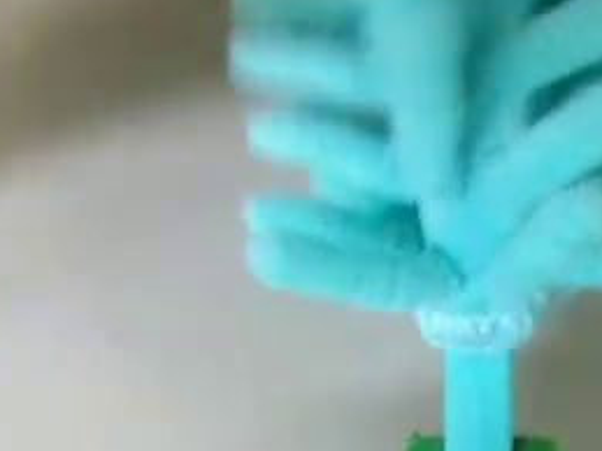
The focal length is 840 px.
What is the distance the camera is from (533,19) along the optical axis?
0.101 meters

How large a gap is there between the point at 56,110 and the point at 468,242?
14.0 centimetres

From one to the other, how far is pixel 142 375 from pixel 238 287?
0.039m

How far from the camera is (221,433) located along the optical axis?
20.6cm

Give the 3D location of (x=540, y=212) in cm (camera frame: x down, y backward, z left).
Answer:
(-0.2, -10.3, -3.0)

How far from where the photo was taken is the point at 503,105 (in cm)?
10.4

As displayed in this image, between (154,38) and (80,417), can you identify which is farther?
(80,417)

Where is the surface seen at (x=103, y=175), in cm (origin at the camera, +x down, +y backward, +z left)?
(-1.3, -21.0, 5.0)

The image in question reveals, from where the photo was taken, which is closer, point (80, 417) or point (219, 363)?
point (219, 363)

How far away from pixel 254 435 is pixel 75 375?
0.057m

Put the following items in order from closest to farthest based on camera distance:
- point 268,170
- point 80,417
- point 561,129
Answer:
point 561,129 < point 268,170 < point 80,417

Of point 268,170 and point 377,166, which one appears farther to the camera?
point 268,170

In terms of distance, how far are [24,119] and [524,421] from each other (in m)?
0.150

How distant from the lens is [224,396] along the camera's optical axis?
204 millimetres

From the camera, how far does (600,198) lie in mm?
101

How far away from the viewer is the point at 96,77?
0.678ft

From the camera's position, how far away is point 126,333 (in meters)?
0.214

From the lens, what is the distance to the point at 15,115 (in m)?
0.221

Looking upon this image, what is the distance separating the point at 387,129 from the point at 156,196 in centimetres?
10.1

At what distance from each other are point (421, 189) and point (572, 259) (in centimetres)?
2.2

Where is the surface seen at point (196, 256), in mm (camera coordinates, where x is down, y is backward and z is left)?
(7, -201, 25)

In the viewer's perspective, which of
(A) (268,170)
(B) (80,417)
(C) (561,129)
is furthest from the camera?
(B) (80,417)

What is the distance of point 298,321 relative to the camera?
0.629ft
